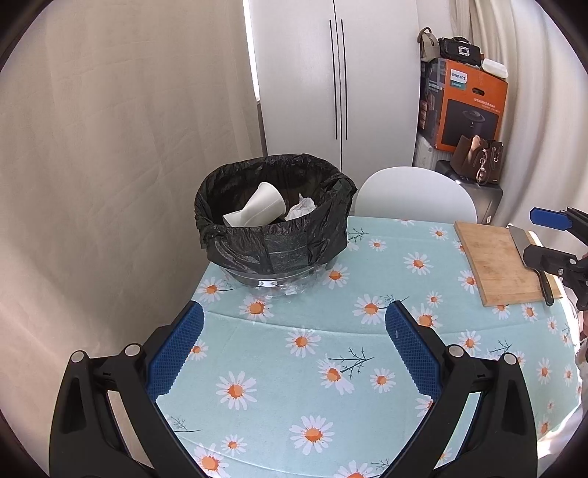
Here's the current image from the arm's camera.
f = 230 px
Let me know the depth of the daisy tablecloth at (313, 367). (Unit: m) 0.302 m.
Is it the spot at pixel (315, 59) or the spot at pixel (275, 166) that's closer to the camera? The spot at pixel (275, 166).
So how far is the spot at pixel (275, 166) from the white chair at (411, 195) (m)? 0.420 m.
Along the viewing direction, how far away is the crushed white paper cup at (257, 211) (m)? 0.343 m.
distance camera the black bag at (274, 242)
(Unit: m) 0.268 m.
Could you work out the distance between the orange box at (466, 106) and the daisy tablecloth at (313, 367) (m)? 1.309 m.
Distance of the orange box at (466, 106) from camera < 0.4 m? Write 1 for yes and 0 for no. 0
